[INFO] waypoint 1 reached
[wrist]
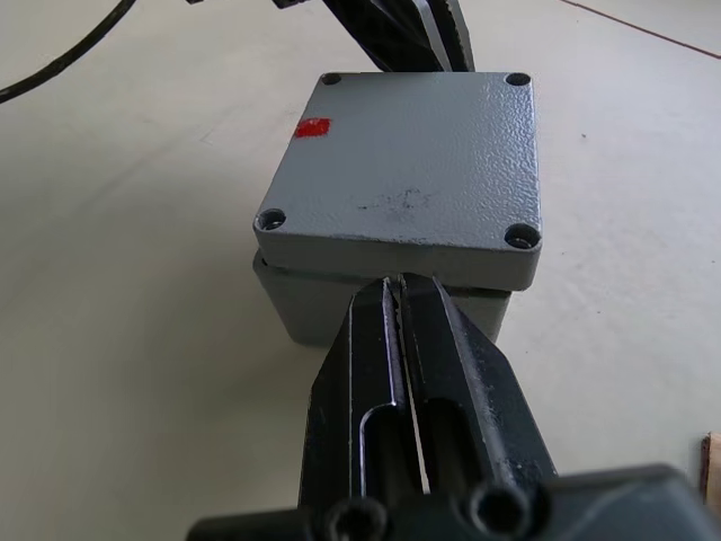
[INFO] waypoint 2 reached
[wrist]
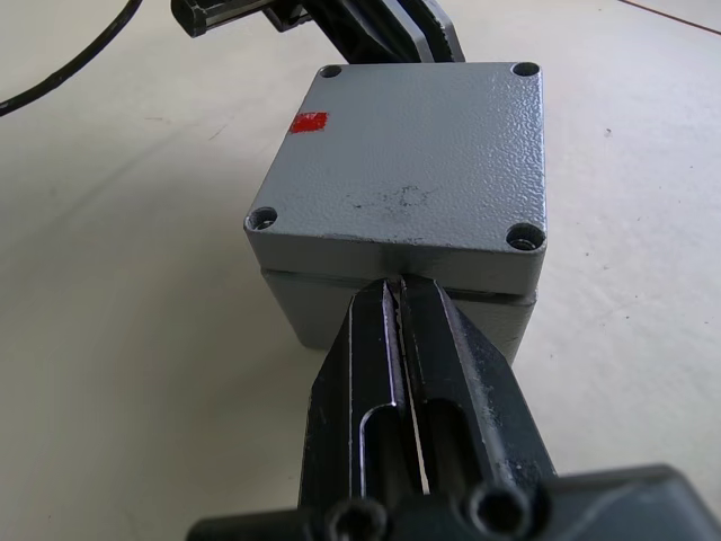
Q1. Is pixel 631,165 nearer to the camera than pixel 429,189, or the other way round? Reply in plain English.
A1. Pixel 429,189 is closer.

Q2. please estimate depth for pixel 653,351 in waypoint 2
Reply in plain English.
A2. Approximately 15.0 centimeters.

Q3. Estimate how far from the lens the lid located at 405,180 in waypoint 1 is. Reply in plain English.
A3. Estimated at 10.8 centimeters.

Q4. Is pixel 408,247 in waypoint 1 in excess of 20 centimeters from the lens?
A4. no

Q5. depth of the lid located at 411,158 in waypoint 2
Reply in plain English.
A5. I'd say 11.1 centimeters.

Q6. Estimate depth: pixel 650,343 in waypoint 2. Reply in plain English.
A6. Maybe 15.1 centimeters.

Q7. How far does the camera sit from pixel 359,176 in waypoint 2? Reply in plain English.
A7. Pixel 359,176 in waypoint 2 sits about 11.0 centimeters away.

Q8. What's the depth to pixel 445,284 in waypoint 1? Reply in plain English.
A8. That's 10.9 centimeters.

